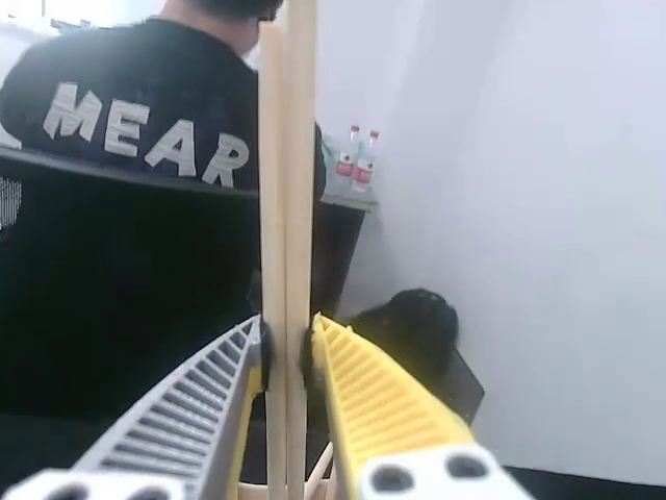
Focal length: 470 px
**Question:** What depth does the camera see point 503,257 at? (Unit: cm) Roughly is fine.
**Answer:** 96 cm

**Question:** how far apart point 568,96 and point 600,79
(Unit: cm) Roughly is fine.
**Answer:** 6 cm

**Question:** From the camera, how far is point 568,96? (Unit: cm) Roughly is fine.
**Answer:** 82 cm

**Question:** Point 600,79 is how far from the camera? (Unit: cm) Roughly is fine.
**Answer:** 76 cm

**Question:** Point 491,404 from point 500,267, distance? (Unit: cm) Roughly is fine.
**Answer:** 28 cm

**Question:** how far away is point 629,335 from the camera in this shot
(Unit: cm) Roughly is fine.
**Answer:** 71 cm

